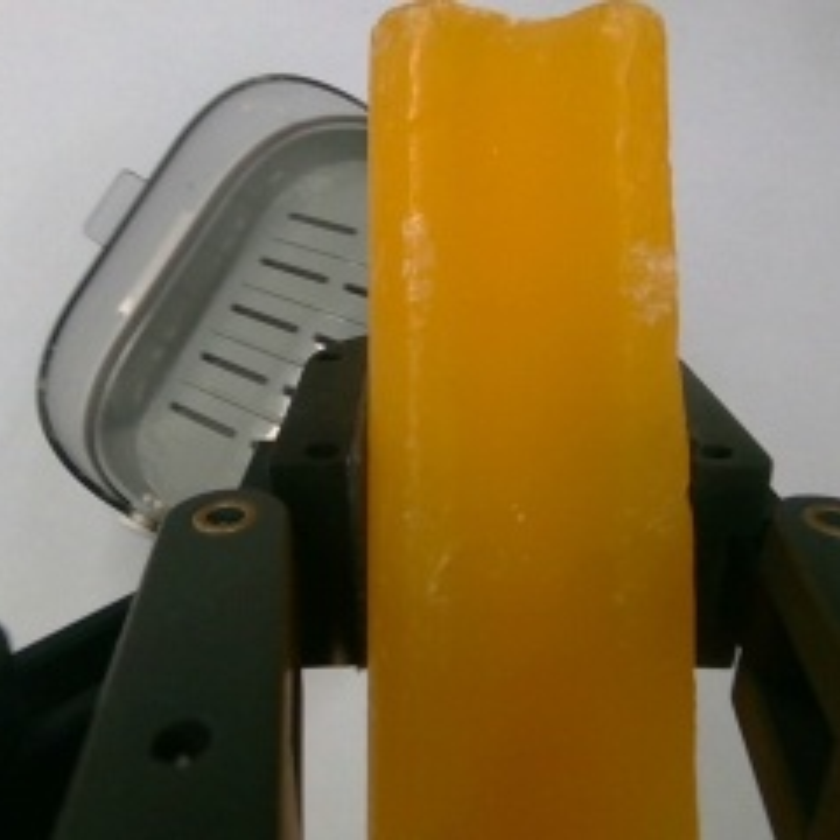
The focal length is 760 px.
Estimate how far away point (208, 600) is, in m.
0.064
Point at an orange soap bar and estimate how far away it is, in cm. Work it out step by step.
Position in the image: (533, 579)
Opposite edges: (369, 422), (684, 418)
Apparent size = sqrt((684 - 369)**2 + (422 - 418)**2) = 315 px
Real size ~ 3.3 cm
Distance = focal length * real size / apparent size = 760 * 3.3 / 315 = 8.0 cm
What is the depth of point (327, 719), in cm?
21.1
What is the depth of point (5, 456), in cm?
23.9
